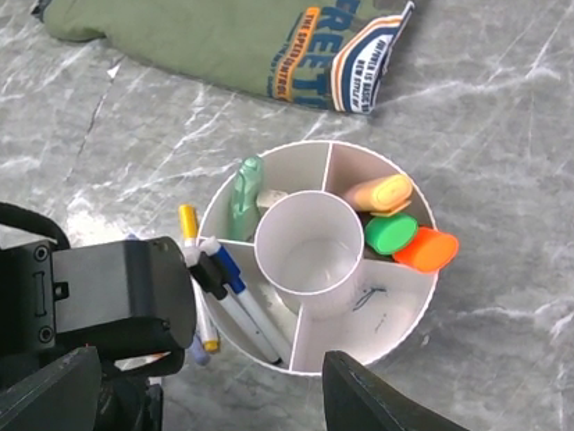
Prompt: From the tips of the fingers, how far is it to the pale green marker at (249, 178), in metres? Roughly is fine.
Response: about 0.22 metres

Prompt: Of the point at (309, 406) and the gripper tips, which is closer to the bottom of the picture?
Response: the point at (309, 406)

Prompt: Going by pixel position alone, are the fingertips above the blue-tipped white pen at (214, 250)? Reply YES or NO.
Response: NO

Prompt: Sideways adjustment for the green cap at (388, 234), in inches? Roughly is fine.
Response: right 4 inches

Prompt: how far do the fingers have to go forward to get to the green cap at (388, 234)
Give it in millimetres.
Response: about 135 millimetres

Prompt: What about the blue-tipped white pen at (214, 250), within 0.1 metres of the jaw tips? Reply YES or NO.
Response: NO

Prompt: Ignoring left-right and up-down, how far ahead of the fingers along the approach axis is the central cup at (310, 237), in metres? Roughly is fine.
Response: about 0.20 metres

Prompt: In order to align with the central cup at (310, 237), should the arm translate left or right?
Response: right

